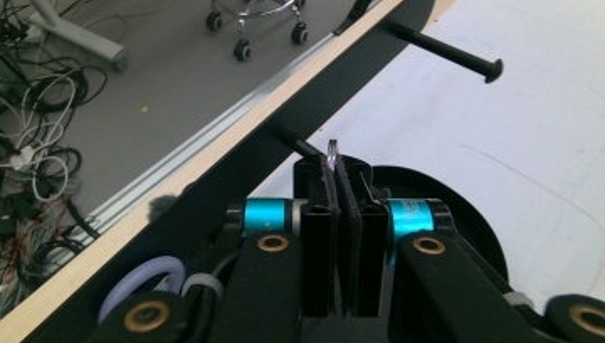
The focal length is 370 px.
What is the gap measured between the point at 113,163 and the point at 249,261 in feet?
4.031

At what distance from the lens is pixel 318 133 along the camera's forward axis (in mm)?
349

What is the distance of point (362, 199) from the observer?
0.289 ft

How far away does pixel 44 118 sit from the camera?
122.7 centimetres

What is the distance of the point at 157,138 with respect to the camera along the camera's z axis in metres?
1.181

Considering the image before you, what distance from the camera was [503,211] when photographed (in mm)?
300

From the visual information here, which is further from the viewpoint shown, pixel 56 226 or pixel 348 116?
pixel 56 226

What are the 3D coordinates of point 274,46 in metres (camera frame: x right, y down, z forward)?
(-0.105, -0.473, 1.364)

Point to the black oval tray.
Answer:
[457,219]

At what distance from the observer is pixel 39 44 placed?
143.7 cm

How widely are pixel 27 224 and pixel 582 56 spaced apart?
1.292m

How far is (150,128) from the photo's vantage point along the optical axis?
120.3cm

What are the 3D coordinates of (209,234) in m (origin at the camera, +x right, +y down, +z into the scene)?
(-0.026, 0.017, 0.100)

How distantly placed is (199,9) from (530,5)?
137.6cm

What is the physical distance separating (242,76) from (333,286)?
4.221 feet

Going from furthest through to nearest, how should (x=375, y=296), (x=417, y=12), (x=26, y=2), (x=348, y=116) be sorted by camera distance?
(x=26, y=2)
(x=348, y=116)
(x=417, y=12)
(x=375, y=296)

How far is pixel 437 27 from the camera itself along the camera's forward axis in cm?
41.3

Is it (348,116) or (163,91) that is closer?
(348,116)
